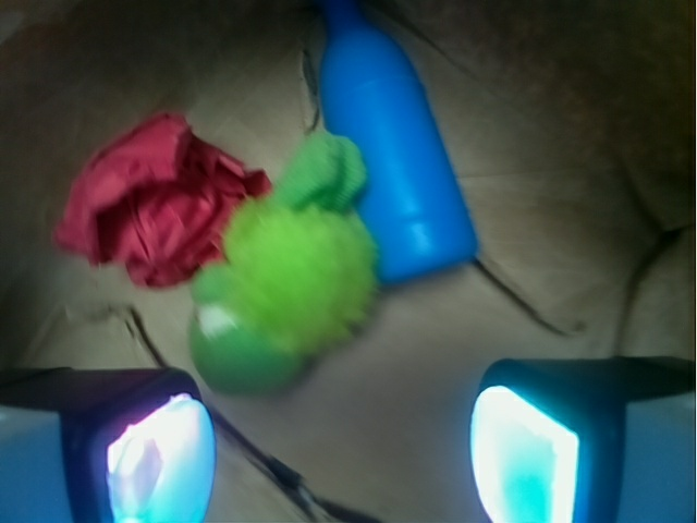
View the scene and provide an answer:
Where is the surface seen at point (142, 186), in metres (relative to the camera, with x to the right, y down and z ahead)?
(-0.050, -0.021, 0.093)

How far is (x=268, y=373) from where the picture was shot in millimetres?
98

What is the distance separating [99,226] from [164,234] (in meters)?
0.016

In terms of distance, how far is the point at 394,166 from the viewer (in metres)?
0.100

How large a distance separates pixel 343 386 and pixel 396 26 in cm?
13.3

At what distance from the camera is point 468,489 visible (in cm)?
11.8

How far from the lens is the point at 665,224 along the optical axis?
11.1 cm

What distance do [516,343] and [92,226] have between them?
13.4 cm

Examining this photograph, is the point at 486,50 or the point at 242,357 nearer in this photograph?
the point at 242,357

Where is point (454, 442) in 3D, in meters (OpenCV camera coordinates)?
(0.042, 0.060, 0.120)

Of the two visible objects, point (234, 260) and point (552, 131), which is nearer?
point (234, 260)

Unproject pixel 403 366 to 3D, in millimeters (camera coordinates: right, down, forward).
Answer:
(25, 34, 123)

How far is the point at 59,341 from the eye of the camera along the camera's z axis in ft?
0.410

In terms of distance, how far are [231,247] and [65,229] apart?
0.044 metres

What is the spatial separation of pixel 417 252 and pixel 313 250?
29 millimetres

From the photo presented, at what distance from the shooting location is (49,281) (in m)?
0.125

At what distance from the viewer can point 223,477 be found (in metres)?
0.120

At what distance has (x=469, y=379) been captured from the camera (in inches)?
4.82

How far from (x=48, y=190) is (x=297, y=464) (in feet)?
0.418

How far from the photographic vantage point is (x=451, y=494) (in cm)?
11.8
